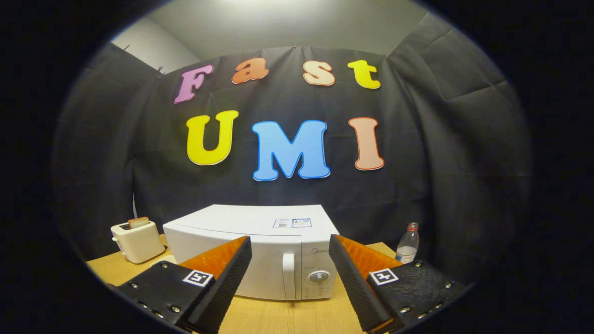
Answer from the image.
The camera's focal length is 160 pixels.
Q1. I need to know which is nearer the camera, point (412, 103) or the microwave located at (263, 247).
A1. Going with the microwave located at (263, 247).

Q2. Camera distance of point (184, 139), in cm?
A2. The camera is 71.6 cm from point (184, 139).

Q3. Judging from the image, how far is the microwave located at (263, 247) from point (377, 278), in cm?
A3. About 23.3 cm, straight-line.

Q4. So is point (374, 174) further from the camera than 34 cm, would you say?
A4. Yes

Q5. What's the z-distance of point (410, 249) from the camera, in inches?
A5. 11.0 in or so.

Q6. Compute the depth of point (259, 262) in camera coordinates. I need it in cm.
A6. The camera is 25.2 cm from point (259, 262).

